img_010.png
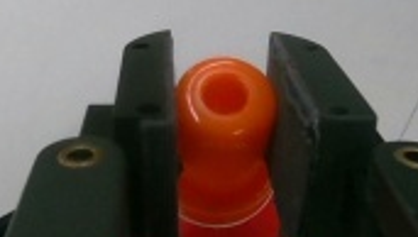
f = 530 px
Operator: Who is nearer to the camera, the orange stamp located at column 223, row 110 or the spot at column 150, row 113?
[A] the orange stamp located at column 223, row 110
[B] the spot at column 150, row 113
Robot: B
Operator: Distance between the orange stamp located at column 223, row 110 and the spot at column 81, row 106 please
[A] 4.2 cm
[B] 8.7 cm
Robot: B
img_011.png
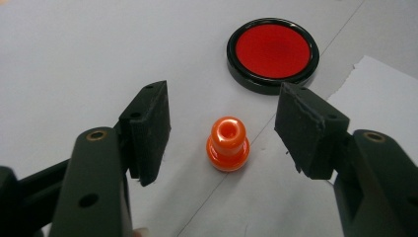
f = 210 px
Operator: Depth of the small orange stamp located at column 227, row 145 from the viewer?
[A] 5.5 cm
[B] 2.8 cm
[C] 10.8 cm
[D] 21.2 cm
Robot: C
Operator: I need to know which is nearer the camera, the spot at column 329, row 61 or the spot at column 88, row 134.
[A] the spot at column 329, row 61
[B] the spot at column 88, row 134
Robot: B
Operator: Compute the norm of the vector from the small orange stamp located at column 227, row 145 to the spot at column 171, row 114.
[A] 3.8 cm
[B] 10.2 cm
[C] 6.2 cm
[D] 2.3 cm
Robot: C
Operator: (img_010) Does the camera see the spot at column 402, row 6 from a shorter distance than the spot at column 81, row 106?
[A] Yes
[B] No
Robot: B
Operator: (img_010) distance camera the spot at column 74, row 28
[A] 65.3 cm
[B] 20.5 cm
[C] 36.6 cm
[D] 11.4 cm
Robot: B
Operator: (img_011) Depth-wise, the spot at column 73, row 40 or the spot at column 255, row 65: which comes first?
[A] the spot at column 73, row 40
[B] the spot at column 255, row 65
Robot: B
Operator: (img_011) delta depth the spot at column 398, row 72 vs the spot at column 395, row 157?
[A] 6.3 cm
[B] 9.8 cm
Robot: B
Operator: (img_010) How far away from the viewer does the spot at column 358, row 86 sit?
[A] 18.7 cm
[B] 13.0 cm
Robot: A
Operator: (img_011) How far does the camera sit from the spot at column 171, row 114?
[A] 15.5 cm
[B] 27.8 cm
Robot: A
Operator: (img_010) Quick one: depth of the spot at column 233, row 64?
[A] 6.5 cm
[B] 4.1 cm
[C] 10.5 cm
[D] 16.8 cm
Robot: C
